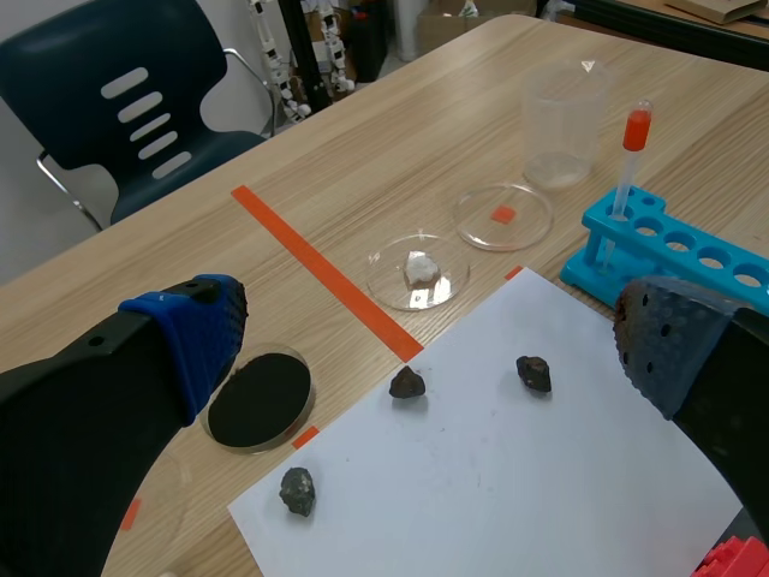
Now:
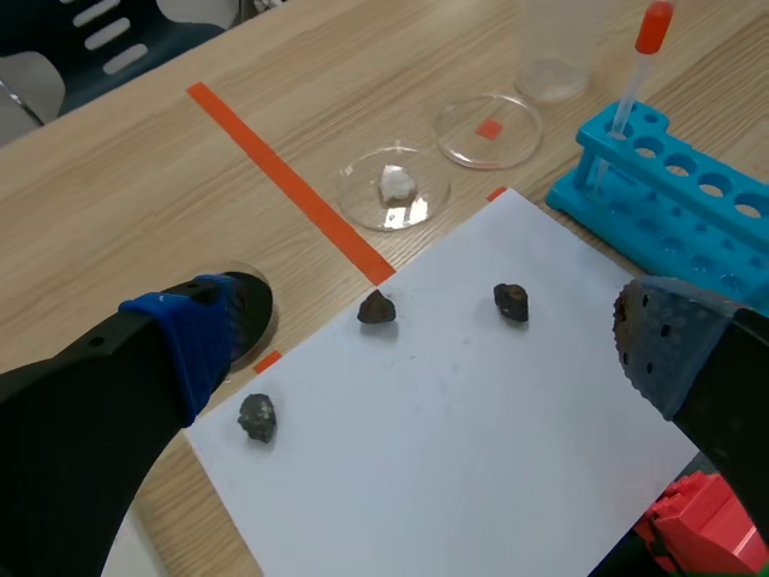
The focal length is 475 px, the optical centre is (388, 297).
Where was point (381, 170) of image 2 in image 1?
[406, 255]
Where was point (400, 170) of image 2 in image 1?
[424, 255]
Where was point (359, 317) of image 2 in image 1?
[391, 393]
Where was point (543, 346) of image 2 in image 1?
[568, 415]
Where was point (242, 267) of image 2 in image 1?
[281, 348]
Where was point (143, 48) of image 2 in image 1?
[187, 155]
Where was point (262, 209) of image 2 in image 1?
[298, 295]
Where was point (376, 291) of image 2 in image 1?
[406, 367]
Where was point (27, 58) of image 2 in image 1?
[89, 169]
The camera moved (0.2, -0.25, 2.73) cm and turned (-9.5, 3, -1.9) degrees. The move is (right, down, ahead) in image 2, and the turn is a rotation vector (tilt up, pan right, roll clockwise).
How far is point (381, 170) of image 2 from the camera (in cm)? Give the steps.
In image 1: (406, 255)
Lens distortion: small
Corrected for the turn = (406, 255) rotated by (9.5, -3, 1.9) degrees = (384, 174)
Disparity in y = 174 - 170 = 4 px, too small to triangulate
Depth by eye ~ 40.0 cm
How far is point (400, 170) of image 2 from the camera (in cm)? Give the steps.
In image 1: (424, 255)
Lens distortion: small
Corrected for the turn = (424, 255) rotated by (9.5, -3, 1.9) degrees = (402, 175)
Disparity in y = 175 - 170 = 5 px, too small to triangulate
Depth by eye ~ 38.1 cm
